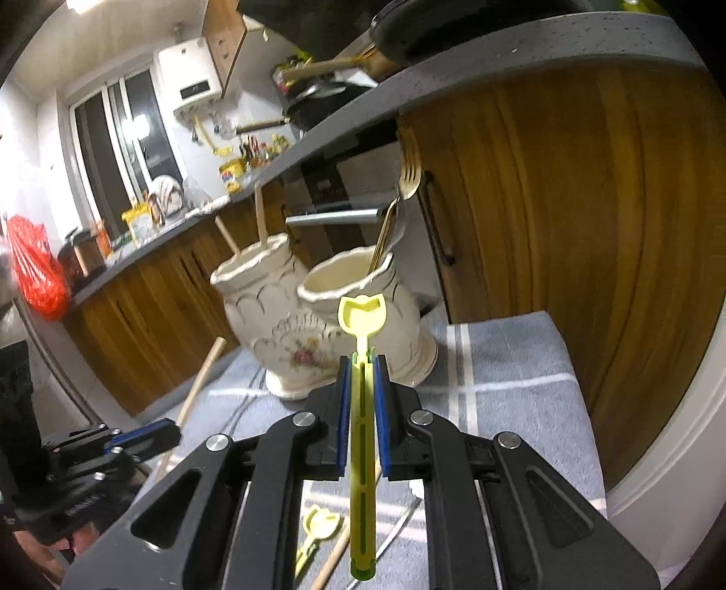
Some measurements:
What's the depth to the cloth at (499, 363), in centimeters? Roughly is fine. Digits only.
23
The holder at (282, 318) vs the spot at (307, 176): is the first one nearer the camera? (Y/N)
Y
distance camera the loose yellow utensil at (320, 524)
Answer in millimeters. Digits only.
148
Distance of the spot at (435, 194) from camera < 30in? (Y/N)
Y
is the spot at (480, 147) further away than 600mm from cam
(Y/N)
N
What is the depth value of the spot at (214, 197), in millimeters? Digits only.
1526
